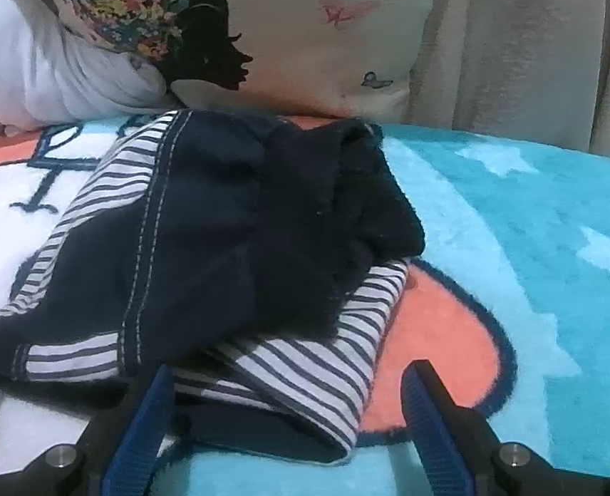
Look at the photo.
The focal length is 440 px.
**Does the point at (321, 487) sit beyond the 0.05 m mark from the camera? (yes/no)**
Yes

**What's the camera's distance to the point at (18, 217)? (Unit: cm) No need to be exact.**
The depth is 26 cm.

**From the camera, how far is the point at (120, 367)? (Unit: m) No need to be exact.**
Roughly 0.13 m from the viewpoint.

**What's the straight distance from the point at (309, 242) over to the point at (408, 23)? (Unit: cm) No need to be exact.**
21 cm

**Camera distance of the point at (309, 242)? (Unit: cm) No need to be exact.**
The point at (309, 242) sits about 16 cm away.

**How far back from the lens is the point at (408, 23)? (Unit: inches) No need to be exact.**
Somewhere near 11 in.

